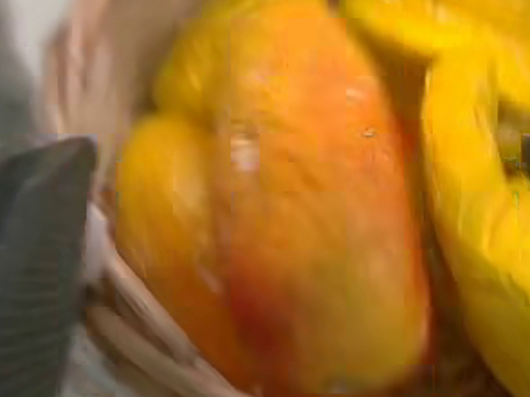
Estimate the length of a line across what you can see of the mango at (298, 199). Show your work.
True size ≈ 4.6 cm
Endpoints: (215, 210), (408, 186)
Apparent size = sqrt((408 - 215)^2 + (210 - 186)^2) = 194 px
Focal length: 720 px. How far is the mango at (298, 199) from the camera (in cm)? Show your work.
Depth = focal length * true size / apparent size = 720 * 4.6 / 194 = 17.1 cm
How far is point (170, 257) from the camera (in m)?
0.193
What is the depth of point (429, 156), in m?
0.181
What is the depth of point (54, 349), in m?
0.081
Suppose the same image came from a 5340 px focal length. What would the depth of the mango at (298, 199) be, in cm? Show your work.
Depth = focal length * true size / apparent size = 5340 * 4.6 / 194 = 126.6 cm
